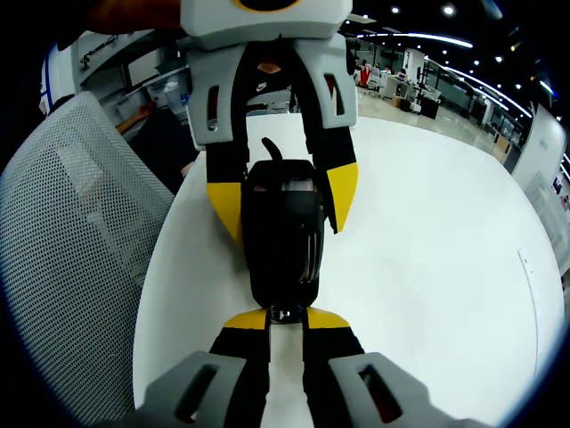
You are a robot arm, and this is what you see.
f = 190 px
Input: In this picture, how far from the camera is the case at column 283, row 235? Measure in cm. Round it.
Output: About 10 cm
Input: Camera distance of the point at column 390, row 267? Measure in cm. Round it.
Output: About 15 cm
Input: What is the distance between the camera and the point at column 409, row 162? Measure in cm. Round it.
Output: About 27 cm
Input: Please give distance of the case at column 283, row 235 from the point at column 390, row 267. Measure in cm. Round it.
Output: About 12 cm
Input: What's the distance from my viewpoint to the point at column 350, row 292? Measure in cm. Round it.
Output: About 14 cm
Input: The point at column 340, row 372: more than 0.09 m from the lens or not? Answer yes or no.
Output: No
